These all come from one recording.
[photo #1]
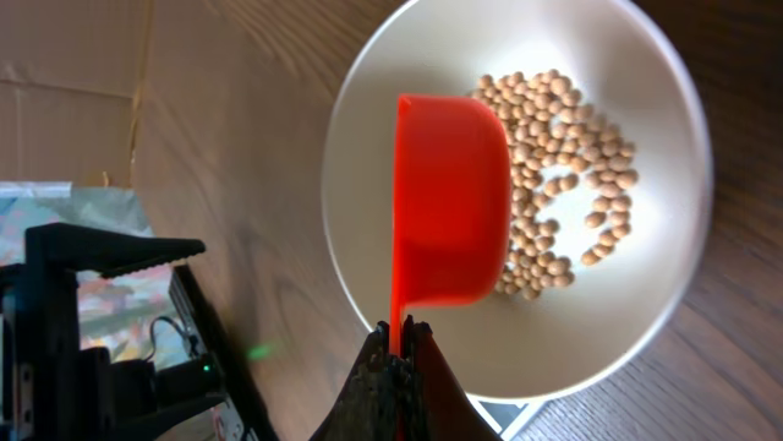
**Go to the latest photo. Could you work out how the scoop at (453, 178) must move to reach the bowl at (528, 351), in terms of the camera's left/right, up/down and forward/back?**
4.5 centimeters right, 6.6 centimeters down, 7.7 centimeters forward

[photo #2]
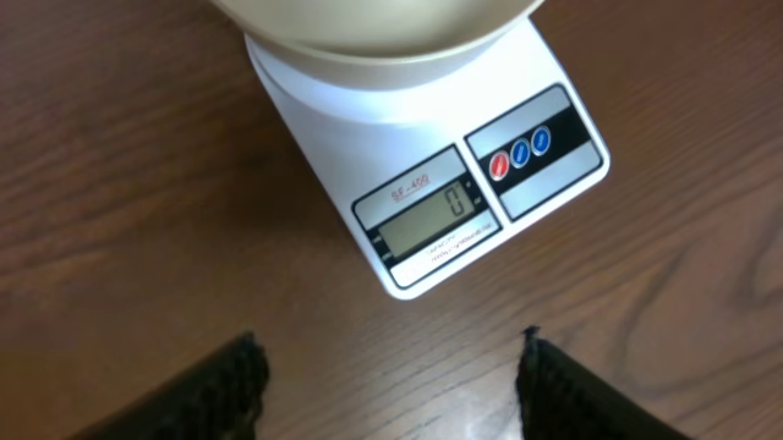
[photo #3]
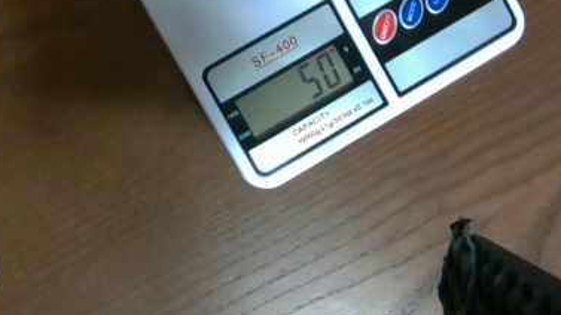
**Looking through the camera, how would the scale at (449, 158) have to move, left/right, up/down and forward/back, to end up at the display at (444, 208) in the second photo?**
0.3 centimeters left, 2.7 centimeters down, 0.0 centimeters back

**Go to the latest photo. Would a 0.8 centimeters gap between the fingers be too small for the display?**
yep

